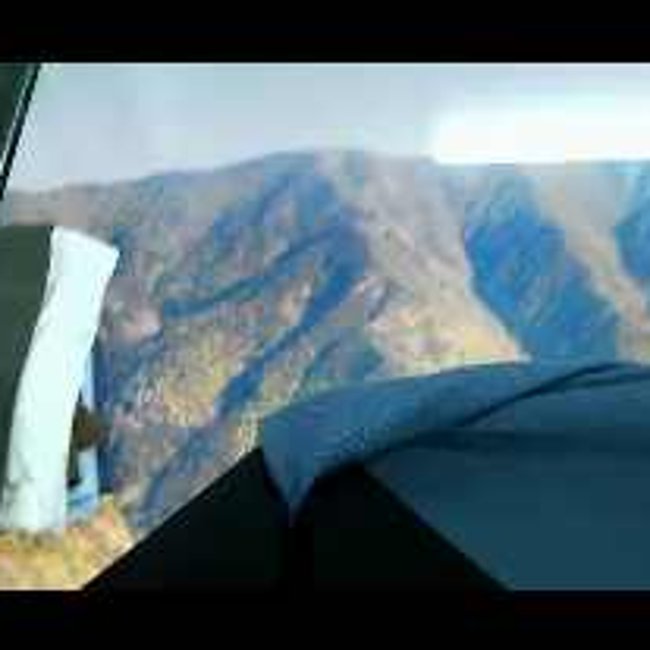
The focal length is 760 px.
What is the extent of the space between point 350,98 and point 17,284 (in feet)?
1.593

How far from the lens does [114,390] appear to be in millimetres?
803

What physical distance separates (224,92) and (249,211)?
8.49 inches

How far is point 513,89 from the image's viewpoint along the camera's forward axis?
3.203 feet

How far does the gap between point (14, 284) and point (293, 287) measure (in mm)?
302

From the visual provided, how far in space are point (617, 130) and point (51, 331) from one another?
69.4 cm

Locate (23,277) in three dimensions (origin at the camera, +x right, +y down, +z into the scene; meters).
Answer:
(-0.322, -0.051, 0.793)

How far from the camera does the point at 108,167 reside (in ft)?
3.177

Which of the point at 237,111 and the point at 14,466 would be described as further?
the point at 237,111

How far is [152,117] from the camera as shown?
101.0 cm

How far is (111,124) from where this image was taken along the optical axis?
1.010m

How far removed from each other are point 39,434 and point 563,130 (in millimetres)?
695

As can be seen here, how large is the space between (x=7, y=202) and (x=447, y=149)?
559 millimetres

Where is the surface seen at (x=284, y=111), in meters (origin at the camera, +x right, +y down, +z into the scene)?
(-0.054, -0.281, 0.995)

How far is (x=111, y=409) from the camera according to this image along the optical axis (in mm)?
792

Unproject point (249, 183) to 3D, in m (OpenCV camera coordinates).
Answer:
(-0.093, -0.175, 0.935)

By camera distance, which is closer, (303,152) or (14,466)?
(14,466)

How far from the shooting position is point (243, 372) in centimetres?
80.8

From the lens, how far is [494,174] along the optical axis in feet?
2.975

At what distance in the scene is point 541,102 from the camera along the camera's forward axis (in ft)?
3.152
